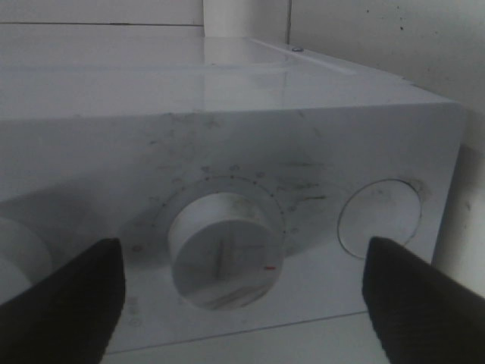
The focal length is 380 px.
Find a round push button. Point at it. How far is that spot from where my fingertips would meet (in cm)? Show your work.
Where the fingertips would meet: pixel (243, 265), depth ≈ 12.0 cm
Round push button: pixel (379, 216), depth ≈ 14.6 cm
Forward = object depth − fingertip depth = 14.6 − 12.0 = 2.6 cm
Right of the fingertips ≈ 5.2 cm
Down from the fingertips ≈ -1.2 cm
Straight-line distance = √(forward² + right² + down²) = √(2.6² + 5.2² + (-1.2)²) = 5.9 cm
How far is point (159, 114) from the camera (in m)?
0.116
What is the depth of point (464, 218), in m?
0.166
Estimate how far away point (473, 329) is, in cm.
7.0
